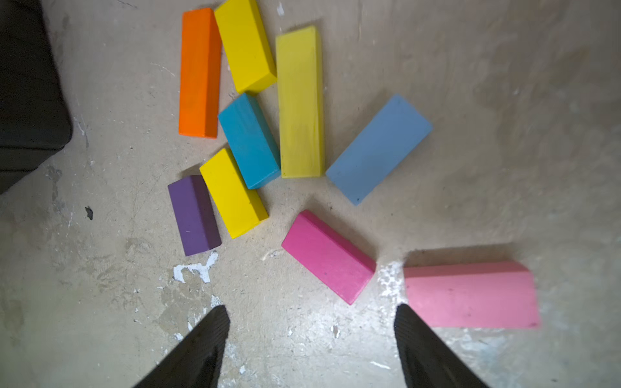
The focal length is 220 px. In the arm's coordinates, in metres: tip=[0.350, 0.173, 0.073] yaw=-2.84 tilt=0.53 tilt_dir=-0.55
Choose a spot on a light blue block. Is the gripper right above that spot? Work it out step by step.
Light blue block: pixel (397, 128)
Going straight down, the gripper lands at: (338, 271)
Offset right in the picture: about 0.032 m
Offset up in the picture: about 0.083 m
Picture right, in the arm's axes = (cos(yaw), sin(yaw)) = (cos(-2.84), sin(-2.84)) = (-0.955, -0.297)
Picture up, in the arm's axes = (-sin(yaw), cos(yaw)) = (0.297, -0.955)
Move = offset right * picture right + offset up * picture up = 0.032 * (-0.955, -0.297) + 0.083 * (0.297, -0.955) = (-0.006, -0.089) m
New position = tip + move = (0.350, 0.173) + (-0.006, -0.089) = (0.344, 0.084) m
Distance to move = sqrt((-0.006)^2 + (-0.089)^2) = 0.089 m
Lined up (within 0.02 m)? 0.089 >= 0.02, so no
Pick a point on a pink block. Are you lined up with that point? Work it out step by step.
Pink block: pixel (318, 247)
Going straight down, the gripper lands at: (338, 271)
Offset right in the picture: about -0.015 m
Offset up in the picture: about 0.013 m
Picture right, in the arm's axes = (cos(yaw), sin(yaw)) = (cos(-2.84), sin(-2.84)) = (-0.955, -0.297)
Picture up, in the arm's axes = (-sin(yaw), cos(yaw)) = (0.297, -0.955)
Move = offset right * picture right + offset up * picture up = -0.015 * (-0.955, -0.297) + 0.013 * (0.297, -0.955) = (0.018, -0.008) m
New position = tip + move = (0.350, 0.173) + (0.018, -0.008) = (0.368, 0.165) m
Distance to move = sqrt(0.018^2 + (-0.008)^2) = 0.01970 m
Lined up (within 0.02 m)? 0.01970 < 0.02, so yes
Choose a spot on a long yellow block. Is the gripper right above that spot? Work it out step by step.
Long yellow block: pixel (242, 210)
Going straight down, the gripper lands at: (338, 271)
Offset right in the picture: about -0.074 m
Offset up in the picture: about 0.032 m
Picture right, in the arm's axes = (cos(yaw), sin(yaw)) = (cos(-2.84), sin(-2.84)) = (-0.955, -0.297)
Picture up, in the arm's axes = (-sin(yaw), cos(yaw)) = (0.297, -0.955)
Move = offset right * picture right + offset up * picture up = -0.074 * (-0.955, -0.297) + 0.032 * (0.297, -0.955) = (0.080, -0.009) m
New position = tip + move = (0.350, 0.173) + (0.080, -0.009) = (0.430, 0.164) m
Distance to move = sqrt(0.080^2 + (-0.009)^2) = 0.081 m
Lined up (within 0.02 m)? 0.081 >= 0.02, so no
